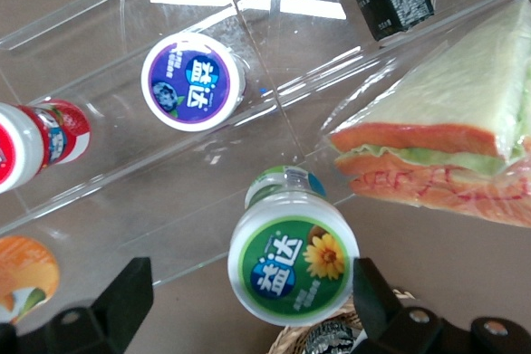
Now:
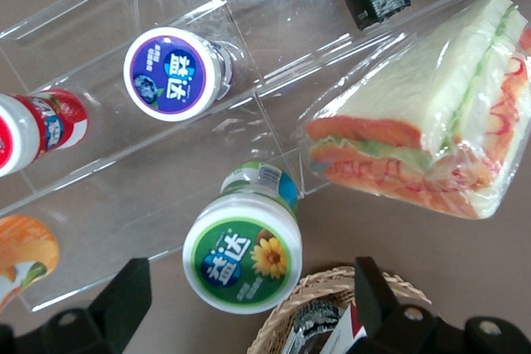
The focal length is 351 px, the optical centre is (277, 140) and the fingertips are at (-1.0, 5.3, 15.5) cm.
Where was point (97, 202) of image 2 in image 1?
[103, 220]
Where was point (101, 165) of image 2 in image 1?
[111, 179]
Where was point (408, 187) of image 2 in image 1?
[460, 196]
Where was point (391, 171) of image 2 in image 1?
[438, 180]
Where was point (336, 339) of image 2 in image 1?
out of view
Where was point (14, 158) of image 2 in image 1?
[17, 173]
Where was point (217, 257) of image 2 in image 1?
[268, 265]
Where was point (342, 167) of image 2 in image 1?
[374, 177]
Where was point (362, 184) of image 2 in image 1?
[397, 195]
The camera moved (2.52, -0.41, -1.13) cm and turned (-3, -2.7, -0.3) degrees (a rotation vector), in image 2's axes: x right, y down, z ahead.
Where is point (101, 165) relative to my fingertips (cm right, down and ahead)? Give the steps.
In image 1: (111, 179)
Lens distortion: small
With the camera's turn undone = (111, 179) rotated by (3, 2.7, 0.3) degrees = (131, 159)
Parallax in x = 131 - 101 = 30 px
Pixels from centre = 131 - 277 = -146 px
Depth = (focal length * move right - pixels from centre * move ahead) / parallax = (351 * 2.52 - (-146) * (-1.13)) / 30 = (884.52 - 164.98) / 30 = 719.54 / 30 = 24.0 cm
Right of the camera = (x - centre x) * depth / focal length = (101 - 277) * 24.0 / 351 = -12.0 cm
Down from the camera = (y - centre y) * depth / focal length = (165 - 140) * 24.0 / 351 = 1.7 cm
Offset = (right, down, depth) - fingertips = (-12.0, 1.7, 24.0) - (-1.0, 5.3, 15.5) = (-11.0, -3.6, 8.5) cm
Would closing now pinch that exact spot? no
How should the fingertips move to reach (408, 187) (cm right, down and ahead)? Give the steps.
In image 1: (460, 196)
Lens distortion: small
With the camera's turn undone = (460, 196) rotated by (3, 2.7, 0.3) degrees = (480, 180)
Parallax in x = 480 - 408 = 72 px
Pixels from centre = 480 - 277 = 203 px
Depth = (focal length * move right - pixels from centre * move ahead) / parallax = (351 * 2.52 - 203 * (-1.13)) / 72 = (884.52 - (-229.39)) / 72 = 1113.91 / 72 = 15.5 cm
Right of the camera = (x - centre x) * depth / focal length = (408 - 277) * 15.5 / 351 = 5.8 cm
Down from the camera = (y - centre y) * depth / focal length = (187 - 140) * 15.5 / 351 = 2.1 cm
Offset = (right, down, depth) - fingertips = (5.8, 2.1, 15.5) - (-1.0, 5.3, 15.5) = (6.8, -3.2, 0.0) cm
Would closing now pinch that exact spot? no
